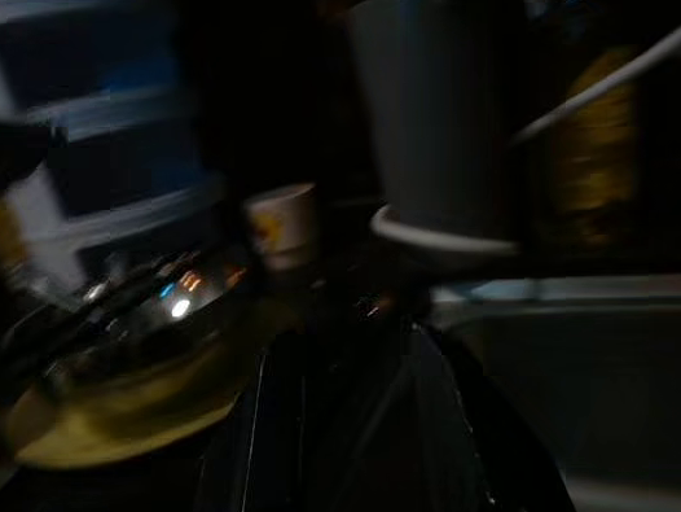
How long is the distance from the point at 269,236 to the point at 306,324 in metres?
0.175

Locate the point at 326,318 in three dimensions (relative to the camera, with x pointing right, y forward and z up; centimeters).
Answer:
(-1.3, 44.4, -5.2)

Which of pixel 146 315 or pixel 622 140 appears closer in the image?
pixel 146 315

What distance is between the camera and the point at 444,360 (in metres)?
0.090

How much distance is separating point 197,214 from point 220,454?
51.7cm

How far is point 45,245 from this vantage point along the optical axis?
51.3cm

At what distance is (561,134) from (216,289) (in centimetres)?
33.8

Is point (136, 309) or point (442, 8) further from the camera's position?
point (442, 8)

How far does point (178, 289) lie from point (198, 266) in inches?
1.55

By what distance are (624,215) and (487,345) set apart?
6.81 inches

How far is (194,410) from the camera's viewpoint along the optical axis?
31.9 centimetres

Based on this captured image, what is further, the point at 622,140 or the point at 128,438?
the point at 622,140

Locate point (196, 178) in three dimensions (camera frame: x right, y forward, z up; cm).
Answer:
(-16.1, 57.2, 8.7)

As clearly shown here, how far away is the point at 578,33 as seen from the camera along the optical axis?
17.69 inches

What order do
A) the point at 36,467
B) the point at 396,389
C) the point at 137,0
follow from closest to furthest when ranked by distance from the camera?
the point at 36,467, the point at 396,389, the point at 137,0

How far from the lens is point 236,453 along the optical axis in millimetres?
70

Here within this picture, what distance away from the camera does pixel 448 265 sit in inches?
19.07

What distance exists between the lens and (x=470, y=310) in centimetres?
47.1

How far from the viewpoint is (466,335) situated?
17.96 inches

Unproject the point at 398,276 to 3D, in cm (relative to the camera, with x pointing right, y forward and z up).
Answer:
(5.6, 52.1, -2.0)

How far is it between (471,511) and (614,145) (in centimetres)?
46.9

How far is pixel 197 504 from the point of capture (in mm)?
67

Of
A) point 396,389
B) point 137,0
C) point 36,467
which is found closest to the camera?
point 36,467
